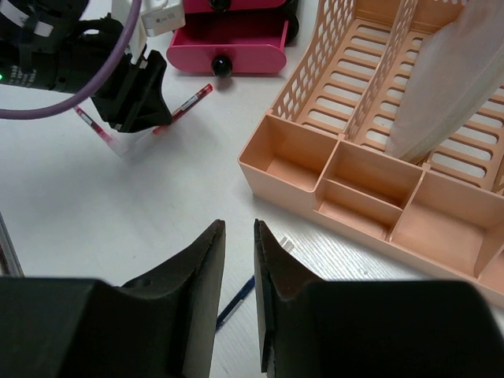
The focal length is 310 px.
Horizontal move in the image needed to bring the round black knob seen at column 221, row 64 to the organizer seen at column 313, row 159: right.
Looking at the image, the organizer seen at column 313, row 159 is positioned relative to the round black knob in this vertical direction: down.
